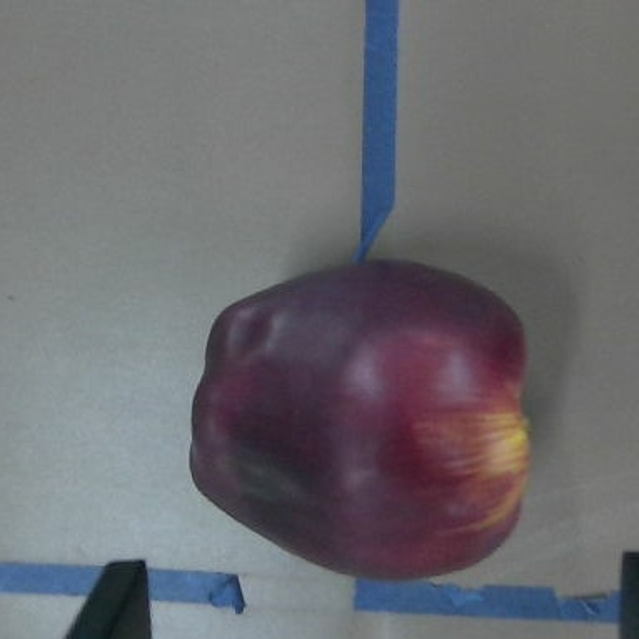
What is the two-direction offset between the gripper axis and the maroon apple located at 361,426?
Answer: left by 3 mm, then up by 26 mm
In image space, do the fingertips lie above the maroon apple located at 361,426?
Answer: no
